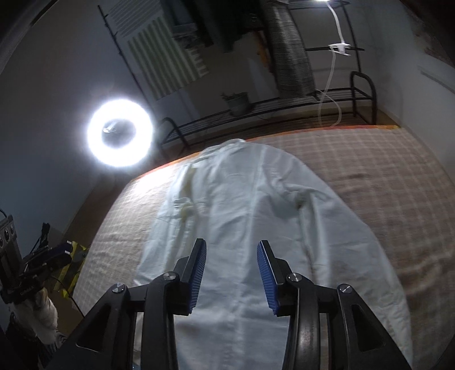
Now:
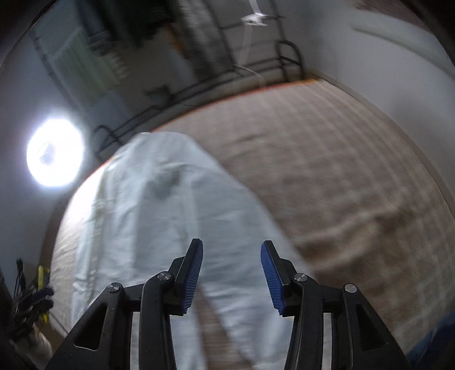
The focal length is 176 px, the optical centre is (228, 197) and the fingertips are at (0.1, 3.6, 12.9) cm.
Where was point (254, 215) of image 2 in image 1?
[376, 249]
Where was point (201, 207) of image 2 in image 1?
[334, 235]
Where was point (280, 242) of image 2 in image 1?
[390, 273]
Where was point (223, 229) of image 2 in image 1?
[352, 258]
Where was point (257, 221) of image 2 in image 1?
[377, 254]
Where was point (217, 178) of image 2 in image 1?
[345, 209]
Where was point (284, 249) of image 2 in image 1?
[392, 278]
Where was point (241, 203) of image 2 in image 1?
[368, 237]
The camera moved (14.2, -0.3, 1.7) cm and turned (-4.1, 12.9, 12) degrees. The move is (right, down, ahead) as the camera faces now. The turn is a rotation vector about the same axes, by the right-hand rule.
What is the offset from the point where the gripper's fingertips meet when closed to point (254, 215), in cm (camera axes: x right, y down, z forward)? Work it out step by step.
In image 1: (376, 249)
Lens distortion: too large to triangulate
Depth ≈ 20.2 cm
Right of the camera = (x − centre x) × depth / focal length = (254 − 228) × 20.2 / 176 = 3.0 cm
Down from the camera = (y − centre y) × depth / focal length = (215 − 197) × 20.2 / 176 = 2.1 cm
From the fingertips = (right, down, depth) − fingertips = (3.0, 2.1, 20.2) − (0.1, 3.6, 12.9) = (2.9, -1.5, 7.3) cm
Between the fingers? no
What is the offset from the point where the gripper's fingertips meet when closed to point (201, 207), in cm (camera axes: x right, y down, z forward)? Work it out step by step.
In image 1: (334, 235)
Lens distortion: too large to triangulate
Depth ≈ 22.7 cm
Right of the camera = (x − centre x) × depth / focal length = (201 − 228) × 22.7 / 176 = -3.5 cm
Down from the camera = (y − centre y) × depth / focal length = (207 − 197) × 22.7 / 176 = 1.3 cm
From the fingertips = (right, down, depth) − fingertips = (-3.5, 1.3, 22.7) − (0.1, 3.6, 12.9) = (-3.6, -2.3, 9.8) cm
Between the fingers? no
